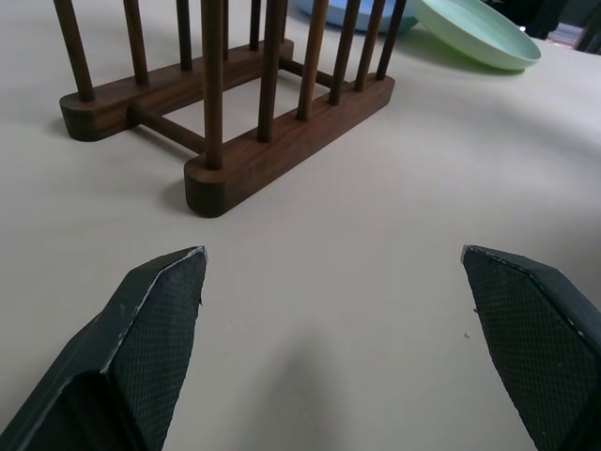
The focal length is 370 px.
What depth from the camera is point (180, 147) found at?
0.196m

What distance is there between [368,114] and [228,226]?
148 millimetres

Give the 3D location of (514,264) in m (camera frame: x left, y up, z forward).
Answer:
(-0.046, -0.008, 0.079)

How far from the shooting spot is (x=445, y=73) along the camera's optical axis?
36.3 cm

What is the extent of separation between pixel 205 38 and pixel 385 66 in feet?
0.559

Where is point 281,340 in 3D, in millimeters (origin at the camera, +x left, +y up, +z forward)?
(7, -38, 122)

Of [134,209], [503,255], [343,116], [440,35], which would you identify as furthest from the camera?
[440,35]

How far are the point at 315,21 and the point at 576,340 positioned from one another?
0.163m

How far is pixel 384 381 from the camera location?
0.118 meters

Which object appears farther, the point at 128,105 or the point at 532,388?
the point at 128,105

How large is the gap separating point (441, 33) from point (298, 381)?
14.66 inches

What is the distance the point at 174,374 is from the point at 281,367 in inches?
1.79

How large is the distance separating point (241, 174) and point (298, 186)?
36 mm

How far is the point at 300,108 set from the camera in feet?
0.653

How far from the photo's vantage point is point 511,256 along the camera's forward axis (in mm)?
86

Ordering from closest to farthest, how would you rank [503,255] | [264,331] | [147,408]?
[147,408] < [503,255] < [264,331]

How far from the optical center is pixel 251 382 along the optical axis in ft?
0.359

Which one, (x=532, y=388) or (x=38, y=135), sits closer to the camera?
(x=532, y=388)

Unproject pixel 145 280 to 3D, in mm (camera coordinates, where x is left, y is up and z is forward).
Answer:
(31, -10, 72)

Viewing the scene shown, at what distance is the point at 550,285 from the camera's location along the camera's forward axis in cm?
7.0

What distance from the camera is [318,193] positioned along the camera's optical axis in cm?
18.7

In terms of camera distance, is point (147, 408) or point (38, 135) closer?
point (147, 408)

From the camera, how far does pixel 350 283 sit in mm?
146
